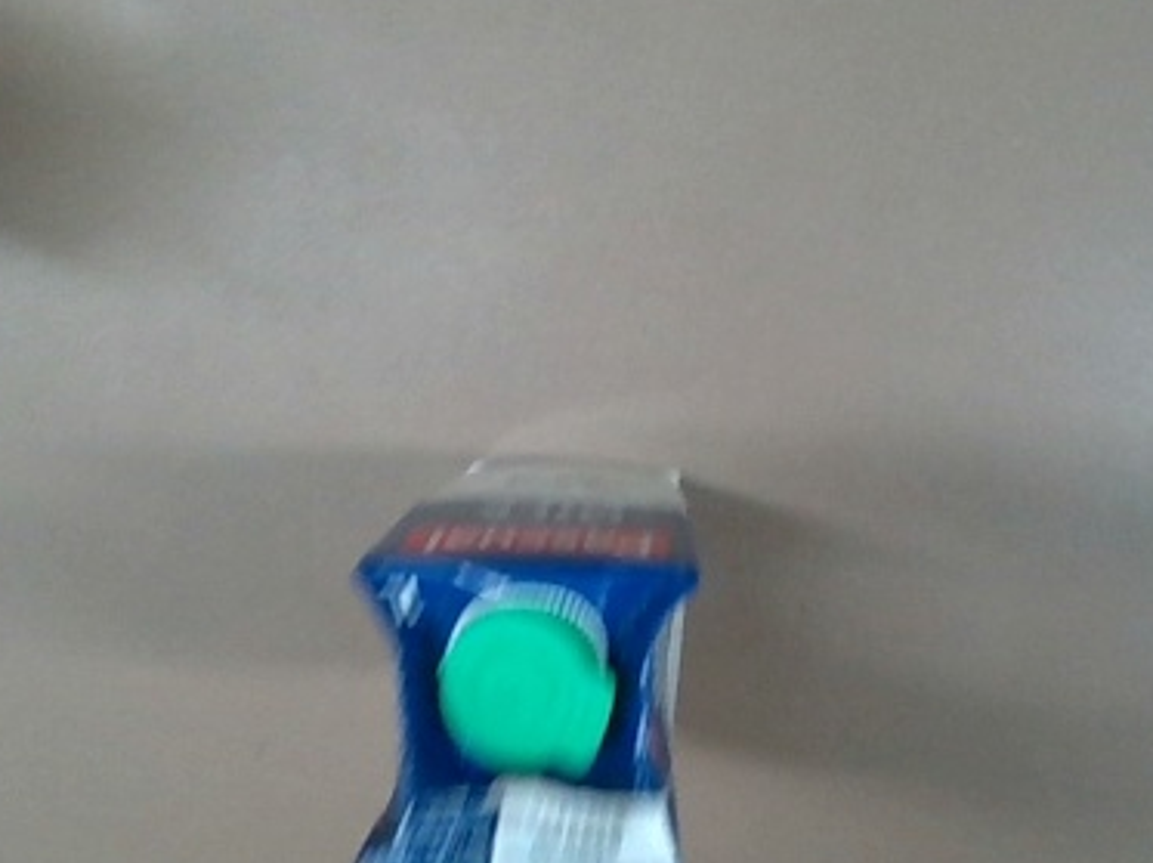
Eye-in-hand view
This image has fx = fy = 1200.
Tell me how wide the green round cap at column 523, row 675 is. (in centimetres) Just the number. 3.4
